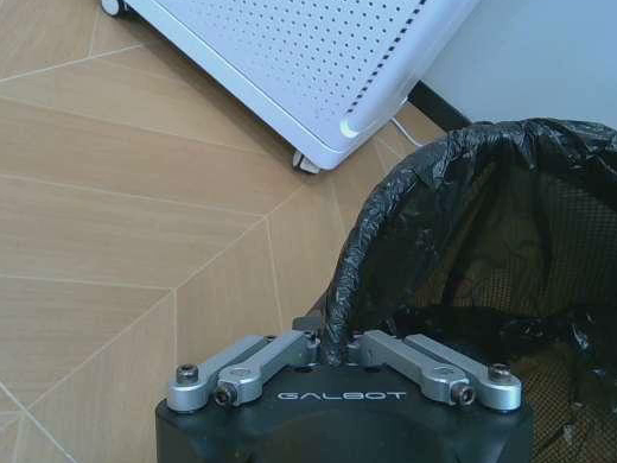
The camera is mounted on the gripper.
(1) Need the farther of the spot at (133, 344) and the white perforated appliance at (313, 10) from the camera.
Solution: The white perforated appliance at (313, 10)
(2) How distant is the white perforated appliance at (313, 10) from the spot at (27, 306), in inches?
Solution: 20.0in
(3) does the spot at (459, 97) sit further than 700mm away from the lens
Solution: Yes
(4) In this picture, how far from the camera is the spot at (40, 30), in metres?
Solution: 0.746m
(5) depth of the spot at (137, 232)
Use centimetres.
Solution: 60.9cm
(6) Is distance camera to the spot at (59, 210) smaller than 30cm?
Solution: No
